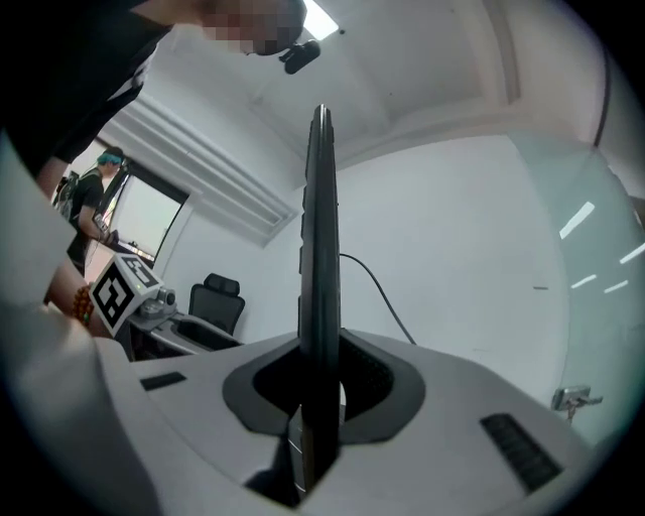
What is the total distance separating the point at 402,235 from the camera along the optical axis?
81.5 centimetres

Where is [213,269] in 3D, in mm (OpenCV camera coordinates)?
(-1232, 144, 1430)

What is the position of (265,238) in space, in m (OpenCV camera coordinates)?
(-0.782, -0.233, 1.876)

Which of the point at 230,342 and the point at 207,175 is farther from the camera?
the point at 207,175

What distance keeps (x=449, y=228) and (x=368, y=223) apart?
1.658 ft

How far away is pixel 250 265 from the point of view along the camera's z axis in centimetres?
173.9

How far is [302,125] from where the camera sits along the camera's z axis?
5.701 ft

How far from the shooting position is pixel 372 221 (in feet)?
3.246

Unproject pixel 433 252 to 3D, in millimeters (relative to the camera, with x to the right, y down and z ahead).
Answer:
(541, -20, 671)

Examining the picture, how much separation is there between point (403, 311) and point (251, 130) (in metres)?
2.538

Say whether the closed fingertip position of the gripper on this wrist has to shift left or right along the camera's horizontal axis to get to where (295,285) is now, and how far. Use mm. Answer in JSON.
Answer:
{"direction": "left", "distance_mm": 239}

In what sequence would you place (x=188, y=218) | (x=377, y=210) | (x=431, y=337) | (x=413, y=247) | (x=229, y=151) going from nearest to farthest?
(x=431, y=337)
(x=413, y=247)
(x=377, y=210)
(x=188, y=218)
(x=229, y=151)

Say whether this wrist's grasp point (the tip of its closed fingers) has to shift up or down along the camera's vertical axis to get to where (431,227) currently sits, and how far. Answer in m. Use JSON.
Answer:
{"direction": "up", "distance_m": 0.211}

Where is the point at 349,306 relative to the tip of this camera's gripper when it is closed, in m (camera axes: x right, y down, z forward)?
(0.140, 0.239, 0.741)

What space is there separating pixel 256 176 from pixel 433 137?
1.804 meters

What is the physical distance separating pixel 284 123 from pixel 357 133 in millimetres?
1046

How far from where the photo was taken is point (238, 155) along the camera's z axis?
147.1 cm

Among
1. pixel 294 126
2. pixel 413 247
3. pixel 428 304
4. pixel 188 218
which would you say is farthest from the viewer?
pixel 294 126

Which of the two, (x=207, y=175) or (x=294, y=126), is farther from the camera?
(x=294, y=126)

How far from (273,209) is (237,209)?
44.6 cm

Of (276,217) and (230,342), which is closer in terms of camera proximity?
(230,342)

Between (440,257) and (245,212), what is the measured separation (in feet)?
6.311

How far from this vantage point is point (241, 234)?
5.462 feet

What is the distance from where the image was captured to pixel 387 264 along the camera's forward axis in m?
0.808

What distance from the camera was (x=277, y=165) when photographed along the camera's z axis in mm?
1861

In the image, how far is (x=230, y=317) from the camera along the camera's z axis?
4.151ft

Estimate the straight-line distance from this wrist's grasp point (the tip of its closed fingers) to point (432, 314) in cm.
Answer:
70.2
